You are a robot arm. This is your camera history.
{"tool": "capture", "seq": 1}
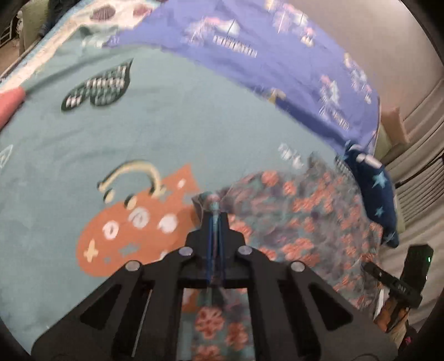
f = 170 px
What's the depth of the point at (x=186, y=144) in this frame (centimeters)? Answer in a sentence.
It's 19.4 cm away.
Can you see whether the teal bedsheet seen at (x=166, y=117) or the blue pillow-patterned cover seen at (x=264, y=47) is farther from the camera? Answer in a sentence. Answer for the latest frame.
It would be the blue pillow-patterned cover.
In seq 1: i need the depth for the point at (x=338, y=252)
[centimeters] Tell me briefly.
About 18.0 cm from the camera.
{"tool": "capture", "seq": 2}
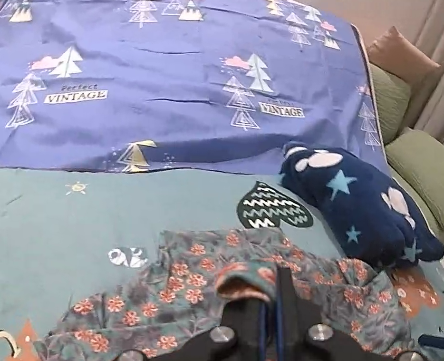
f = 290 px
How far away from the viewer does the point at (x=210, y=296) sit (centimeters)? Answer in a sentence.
It's 31.0 cm away.
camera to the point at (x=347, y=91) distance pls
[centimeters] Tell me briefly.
103.1 cm from the camera.
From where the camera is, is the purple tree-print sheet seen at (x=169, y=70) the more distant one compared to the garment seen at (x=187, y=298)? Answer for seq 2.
Yes.
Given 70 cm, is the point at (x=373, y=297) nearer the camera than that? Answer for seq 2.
Yes.
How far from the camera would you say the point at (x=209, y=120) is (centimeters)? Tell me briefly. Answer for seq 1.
About 22.1 cm.
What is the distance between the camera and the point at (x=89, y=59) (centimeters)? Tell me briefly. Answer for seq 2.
Roughly 72.6 cm from the viewpoint.
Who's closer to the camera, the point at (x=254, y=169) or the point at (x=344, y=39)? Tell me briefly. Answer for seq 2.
Looks like the point at (x=254, y=169).
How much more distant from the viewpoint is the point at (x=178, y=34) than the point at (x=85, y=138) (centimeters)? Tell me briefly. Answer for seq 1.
Close to 24.7 cm.
